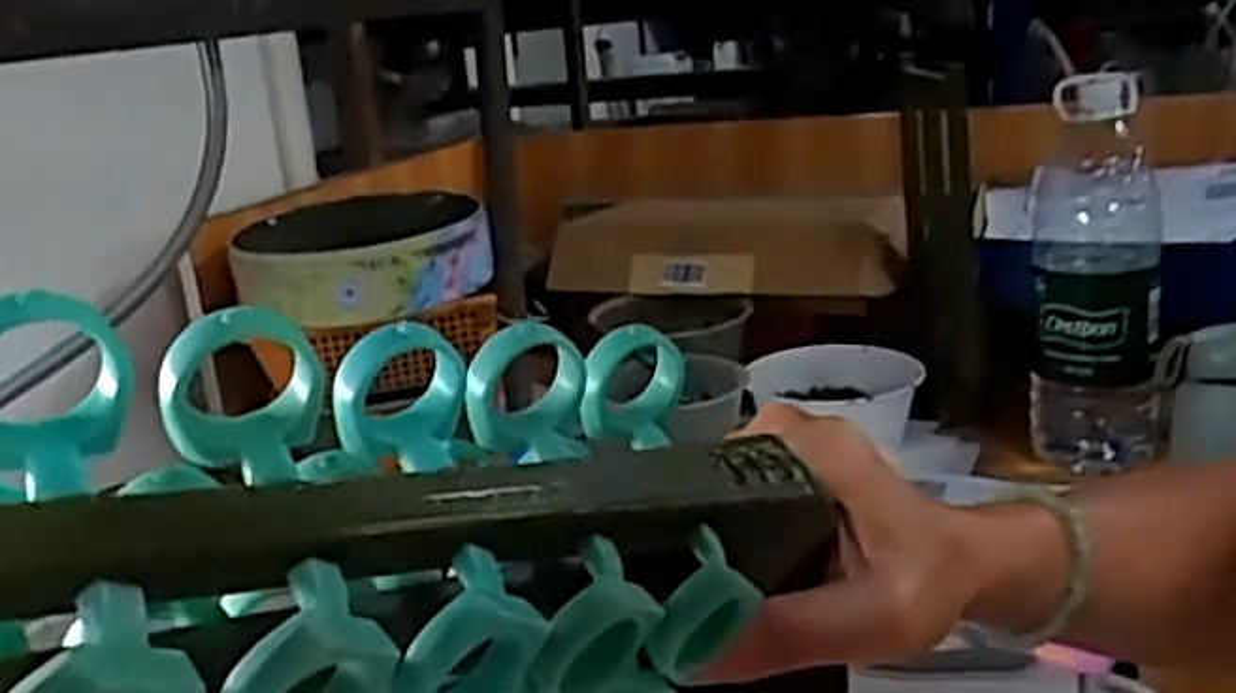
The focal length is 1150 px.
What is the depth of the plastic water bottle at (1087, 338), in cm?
97.8
